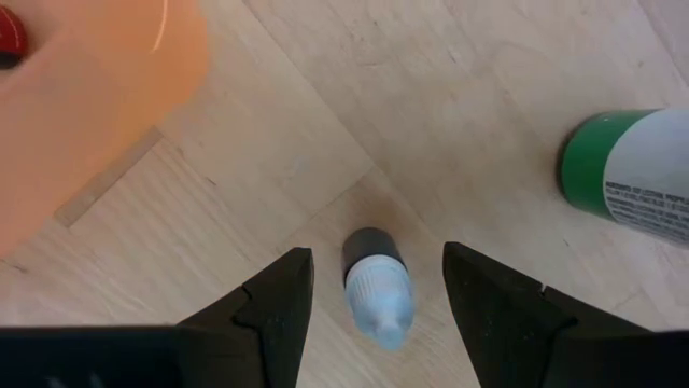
distance from camera to the small dark bottle at 375,282: 3.3 in
distance from camera to the orange mat at 86,97: 4.2 in
distance from camera to the point at 267,41: 4.1 in
distance from camera to the point at 376,332: 3.1 in
distance from camera to the point at 155,16: 4.0 in
distance from camera to the point at 324,213: 4.5 in
distance from camera to the point at 447,330: 4.8 in
